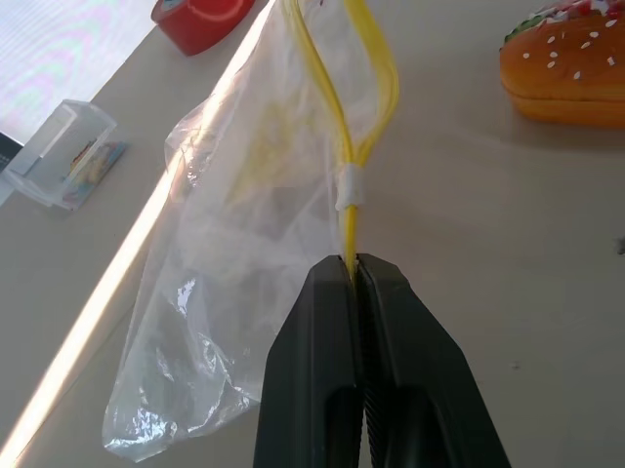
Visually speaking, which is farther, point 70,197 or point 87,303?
point 70,197

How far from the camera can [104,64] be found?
743 mm

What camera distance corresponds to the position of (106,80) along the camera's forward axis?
0.76 metres

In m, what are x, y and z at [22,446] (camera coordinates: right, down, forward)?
(-0.189, 0.135, 0.247)

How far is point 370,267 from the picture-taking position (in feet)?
0.28

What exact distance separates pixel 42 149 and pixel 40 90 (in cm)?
39.3

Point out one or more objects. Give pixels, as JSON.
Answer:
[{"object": "clear plastic bag", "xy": [244, 244]}]

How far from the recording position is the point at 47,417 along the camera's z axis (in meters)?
0.25

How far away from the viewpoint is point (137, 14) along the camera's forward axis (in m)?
0.74

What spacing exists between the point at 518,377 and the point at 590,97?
0.10 metres

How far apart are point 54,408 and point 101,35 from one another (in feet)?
2.38

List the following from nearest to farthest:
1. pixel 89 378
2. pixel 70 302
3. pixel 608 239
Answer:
pixel 608 239, pixel 89 378, pixel 70 302

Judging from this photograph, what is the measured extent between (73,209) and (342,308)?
413mm

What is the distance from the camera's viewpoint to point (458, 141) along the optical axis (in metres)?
0.17

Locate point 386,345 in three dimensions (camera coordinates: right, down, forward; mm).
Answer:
(12, 18, 65)

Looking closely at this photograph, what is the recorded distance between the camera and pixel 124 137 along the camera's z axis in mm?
425

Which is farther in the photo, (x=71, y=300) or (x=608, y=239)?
(x=71, y=300)

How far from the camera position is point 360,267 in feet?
0.28
